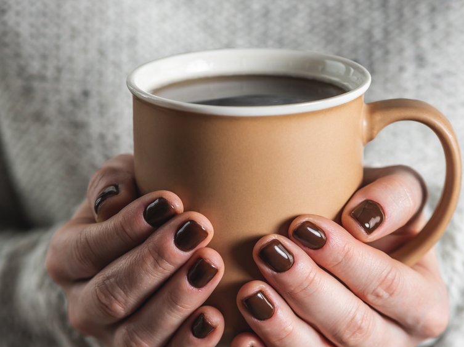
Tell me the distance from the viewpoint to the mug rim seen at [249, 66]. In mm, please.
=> Depth: 258 mm.
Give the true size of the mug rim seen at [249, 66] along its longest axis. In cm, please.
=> Around 9.9 cm, longest side.
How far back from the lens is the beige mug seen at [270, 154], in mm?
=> 200 mm or so.
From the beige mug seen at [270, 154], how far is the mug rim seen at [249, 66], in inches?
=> Roughly 2.8 in.
